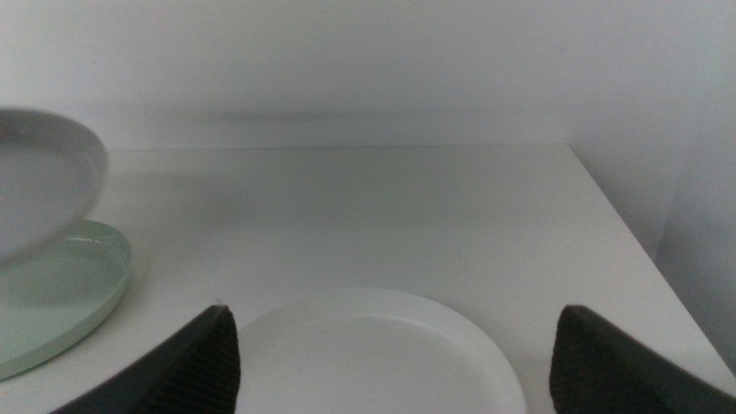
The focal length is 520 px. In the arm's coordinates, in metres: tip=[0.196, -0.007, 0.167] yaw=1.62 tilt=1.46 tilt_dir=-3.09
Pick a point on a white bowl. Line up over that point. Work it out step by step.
White bowl: pixel (380, 352)
Spot straight below the gripper: below the picture
Offset right in the picture ≈ -0.003 m
Offset up in the picture ≈ 0.164 m
Picture right, in the arm's axes = (cos(yaw), sin(yaw)) = (cos(1.62), sin(1.62)) = (-0.049, 0.999)
Picture up, in the arm's axes = (-sin(yaw), cos(yaw)) = (-0.999, -0.049)
Move = offset right * picture right + offset up * picture up = -0.003 * (-0.049, 0.999) + 0.164 * (-0.999, -0.049) = (-0.164, -0.011) m
New position = tip + move = (0.196, -0.007) + (-0.164, -0.011) = (0.032, -0.018) m
Length of the move = sqrt((-0.164)^2 + (-0.011)^2) = 0.164 m
Lined up already (within 0.02 m)? 0.164 >= 0.02, so no
